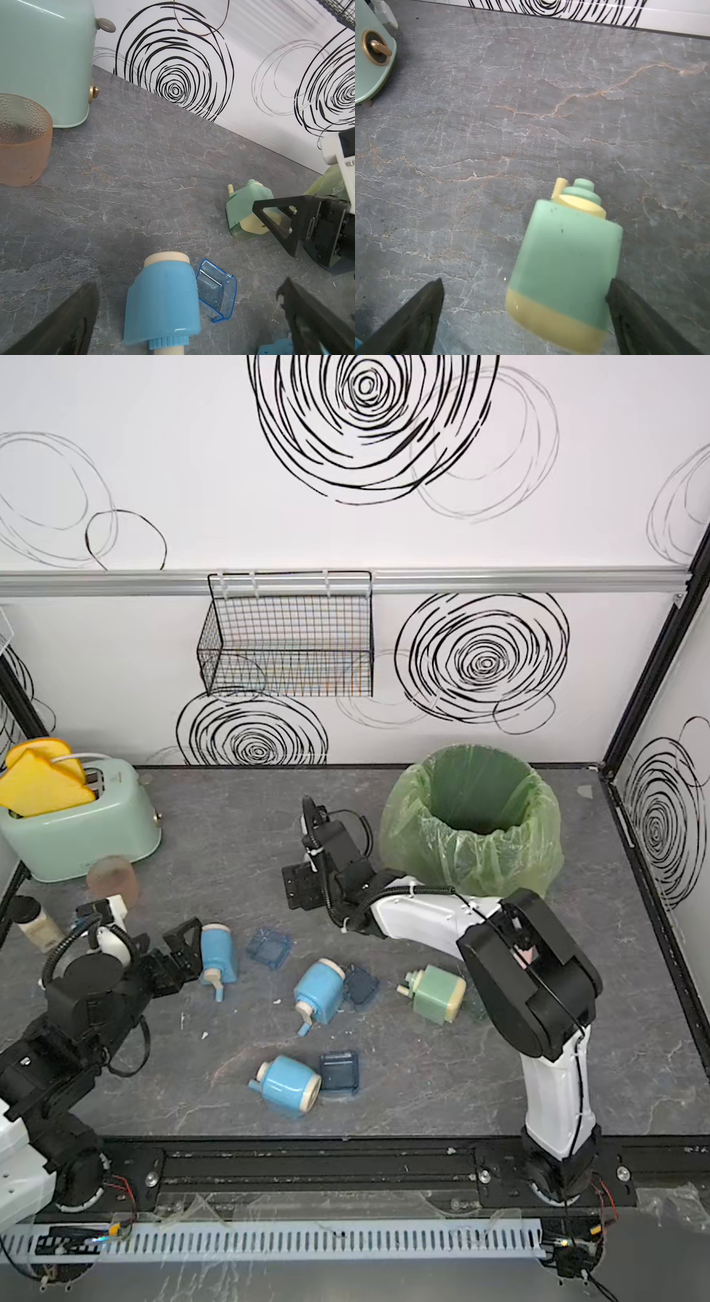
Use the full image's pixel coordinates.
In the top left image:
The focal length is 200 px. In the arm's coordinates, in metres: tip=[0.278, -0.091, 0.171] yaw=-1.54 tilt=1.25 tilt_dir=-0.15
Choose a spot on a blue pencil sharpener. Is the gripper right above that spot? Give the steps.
Blue pencil sharpener: at (161, 301)
Spot straight below the gripper: (111, 334)
Error right in the image ≈ 0.020 m
Error up in the image ≈ 0.015 m
Image right, in the arm's axes = (cos(yaw), sin(yaw)) = (cos(-1.54), sin(-1.54)) = (0.031, -1.000)
Image up, in the arm's axes = (-sin(yaw), cos(yaw)) = (1.000, 0.031)
Move = error right × image right + error up × image up = 0.020 × (0.031, -1.000) + 0.015 × (1.000, 0.031) = (0.016, -0.020) m
Goal = tip + move = (0.278, -0.091) + (0.016, -0.020) = (0.294, -0.111) m
Distance to move = √(0.016² + (-0.020)²) = 0.026 m
Lined up (within 0.02 m)? 0.026 ≥ 0.02, so no
